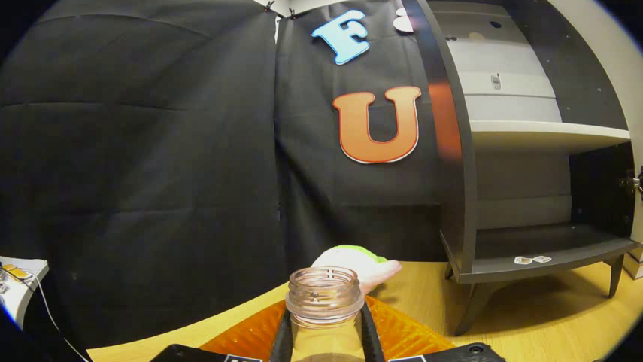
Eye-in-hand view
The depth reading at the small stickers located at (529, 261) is 201mm.
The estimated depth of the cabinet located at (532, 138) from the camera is 234mm.
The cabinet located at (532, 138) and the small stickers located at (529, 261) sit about 190mm from each other.
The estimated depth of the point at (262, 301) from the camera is 432mm.
